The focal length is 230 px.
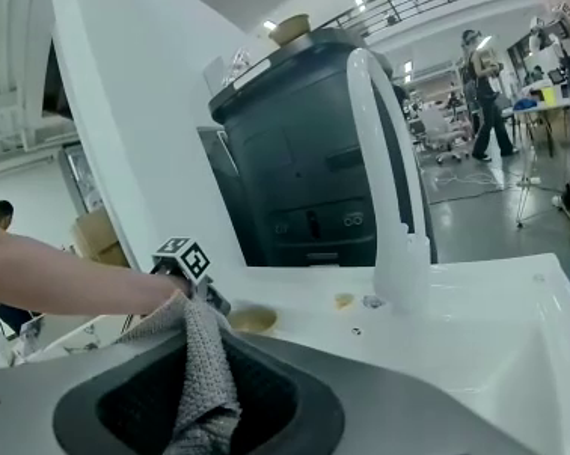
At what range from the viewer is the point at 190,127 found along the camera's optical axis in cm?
55.3

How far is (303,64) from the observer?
51.1cm

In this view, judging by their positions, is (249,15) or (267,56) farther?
(249,15)

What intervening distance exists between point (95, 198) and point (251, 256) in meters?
1.748

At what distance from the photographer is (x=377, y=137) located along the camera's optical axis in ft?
0.455

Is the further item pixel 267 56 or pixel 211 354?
pixel 267 56

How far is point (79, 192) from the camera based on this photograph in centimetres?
151.1

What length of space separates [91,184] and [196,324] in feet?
7.497

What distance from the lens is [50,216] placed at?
186.0 cm

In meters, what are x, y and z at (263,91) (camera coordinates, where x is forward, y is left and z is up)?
(0.585, 0.042, 0.380)

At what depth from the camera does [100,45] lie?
0.331 meters

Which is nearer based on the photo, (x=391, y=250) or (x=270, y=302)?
(x=391, y=250)

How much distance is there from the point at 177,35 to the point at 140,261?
7.503ft

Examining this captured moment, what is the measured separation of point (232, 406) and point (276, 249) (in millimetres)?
728

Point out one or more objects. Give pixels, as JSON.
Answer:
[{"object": "grey cloth", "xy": [199, 422]}]

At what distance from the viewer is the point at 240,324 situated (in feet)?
1.543

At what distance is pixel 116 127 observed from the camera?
14.80 inches

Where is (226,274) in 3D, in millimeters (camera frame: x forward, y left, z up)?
(621, 158, -136)
